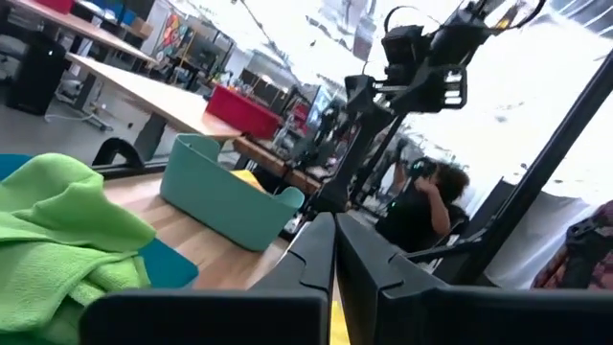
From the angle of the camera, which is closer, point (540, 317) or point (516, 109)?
point (540, 317)

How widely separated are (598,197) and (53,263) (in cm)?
338.1

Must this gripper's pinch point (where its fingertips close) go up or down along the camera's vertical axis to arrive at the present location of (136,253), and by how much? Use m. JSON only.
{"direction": "down", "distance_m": 0.059}

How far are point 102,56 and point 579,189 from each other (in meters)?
4.727

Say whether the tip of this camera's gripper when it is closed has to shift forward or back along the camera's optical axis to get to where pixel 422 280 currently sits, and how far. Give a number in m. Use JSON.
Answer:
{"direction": "back", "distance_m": 0.048}

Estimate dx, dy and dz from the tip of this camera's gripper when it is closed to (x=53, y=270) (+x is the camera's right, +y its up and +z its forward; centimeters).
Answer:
(-18.5, -4.7, 10.1)

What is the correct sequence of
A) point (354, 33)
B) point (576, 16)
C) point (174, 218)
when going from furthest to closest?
point (354, 33), point (576, 16), point (174, 218)

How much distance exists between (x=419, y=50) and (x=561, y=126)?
0.472 meters

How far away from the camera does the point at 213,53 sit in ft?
16.694

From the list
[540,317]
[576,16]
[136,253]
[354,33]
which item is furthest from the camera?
[354,33]

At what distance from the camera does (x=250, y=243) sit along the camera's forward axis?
1.911ft

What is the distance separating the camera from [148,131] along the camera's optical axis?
63.28 inches

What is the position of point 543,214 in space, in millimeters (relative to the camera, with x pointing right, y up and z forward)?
(2142, -356, 2795)

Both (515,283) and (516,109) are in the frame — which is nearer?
(515,283)

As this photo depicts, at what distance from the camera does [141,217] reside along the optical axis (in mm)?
499

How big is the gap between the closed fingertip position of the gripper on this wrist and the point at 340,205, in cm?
60.2

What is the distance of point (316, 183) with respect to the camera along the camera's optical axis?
1.815 metres

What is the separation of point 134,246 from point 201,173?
0.264 m

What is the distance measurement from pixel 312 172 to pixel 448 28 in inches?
60.65

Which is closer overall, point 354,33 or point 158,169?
point 158,169

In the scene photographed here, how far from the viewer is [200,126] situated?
4.980 ft

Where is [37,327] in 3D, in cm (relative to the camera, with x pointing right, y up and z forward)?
(-16.5, -9.3, 18.8)

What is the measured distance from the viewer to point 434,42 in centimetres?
46.4

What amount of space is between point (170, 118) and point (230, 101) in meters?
0.756

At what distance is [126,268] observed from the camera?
259 mm

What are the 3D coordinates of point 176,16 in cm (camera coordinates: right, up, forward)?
(-211.5, 254.1, 493.5)

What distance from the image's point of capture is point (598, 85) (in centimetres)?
65.0
